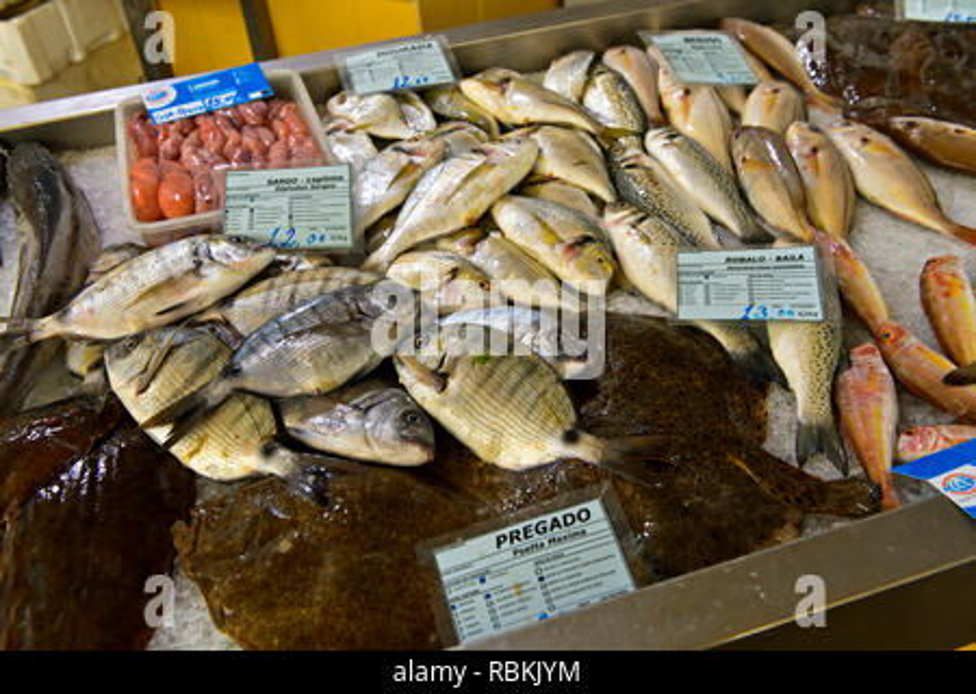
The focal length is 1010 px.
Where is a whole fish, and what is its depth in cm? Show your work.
Location: (300, 352)
Opposite edges: (148, 426), (411, 298)
Span in the image = √((411 − 148)² + (426 − 298)²) = 292 px
Real span ≈ 27.4 cm
Depth = focal length × real span / span in the image = 1010 × 27.4 / 292 = 94.8 cm
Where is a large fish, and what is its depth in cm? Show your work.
Location: (456, 196)
Opposite edges: (365, 263), (532, 142)
Span in the image = √((532 − 365)² + (263 − 142)²) = 206 px
Real span ≈ 23.4 cm
Depth = focal length × real span / span in the image = 1010 × 23.4 / 206 = 114.7 cm
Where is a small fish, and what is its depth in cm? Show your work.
Location: (812, 378)
Opposite edges: (823, 287), (838, 469)
Span in the image = √((838 − 823)² + (469 − 287)²) = 183 px
Real span ≈ 18.2 cm
Depth = focal length × real span / span in the image = 1010 × 18.2 / 183 = 100.4 cm
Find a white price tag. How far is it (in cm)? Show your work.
Location: (532, 571)
Opposite edges: (445, 595), (619, 545)
Span in the image = √((619 − 445)² + (595 − 545)²) = 181 px
Real span ≈ 15.0 cm
Depth = focal length × real span / span in the image = 1010 × 15.0 / 181 = 83.7 cm
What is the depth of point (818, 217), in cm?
119.2
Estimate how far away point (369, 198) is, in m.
1.160
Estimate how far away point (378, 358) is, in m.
0.968
